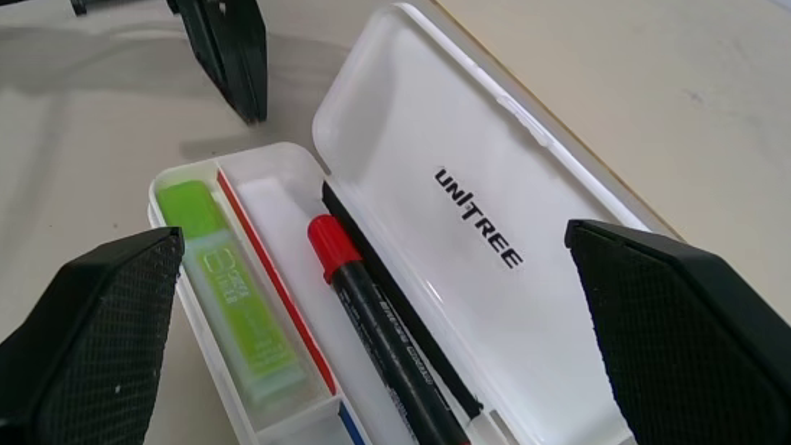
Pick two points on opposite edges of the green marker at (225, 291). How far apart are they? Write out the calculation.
Actual span ≈ 2.4 cm
Endpoints: (201, 303), (253, 278)
Span in the image = sqrt((253 - 201)^2 + (303 - 278)^2) = 58 px
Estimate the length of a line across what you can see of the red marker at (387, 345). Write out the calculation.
Actual span ≈ 1.7 cm
Endpoints: (370, 355), (407, 335)
Span in the image = sqrt((407 - 370)^2 + (355 - 335)^2) = 42 px
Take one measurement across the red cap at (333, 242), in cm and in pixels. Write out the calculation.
Actual span ≈ 1.6 cm
Endpoints: (317, 253), (346, 235)
Span in the image = sqrt((346 - 317)^2 + (253 - 235)^2) = 34 px
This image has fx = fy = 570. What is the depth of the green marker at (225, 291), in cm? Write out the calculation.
Distance from the camera = focal length * actual span / span in the image = 570 * 2.4 / 58 = 23.6 cm
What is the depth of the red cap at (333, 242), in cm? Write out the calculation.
Distance from the camera = focal length * actual span / span in the image = 570 * 1.6 / 34 = 26.8 cm
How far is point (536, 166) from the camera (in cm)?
21.1
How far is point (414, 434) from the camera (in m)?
0.212
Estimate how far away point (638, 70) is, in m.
0.432
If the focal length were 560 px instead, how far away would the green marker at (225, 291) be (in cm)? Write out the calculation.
Distance from the camera = focal length * actual span / span in the image = 560 * 2.4 / 58 = 23.2 cm
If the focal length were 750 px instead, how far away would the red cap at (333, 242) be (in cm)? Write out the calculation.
Distance from the camera = focal length * actual span / span in the image = 750 * 1.6 / 34 = 35.3 cm
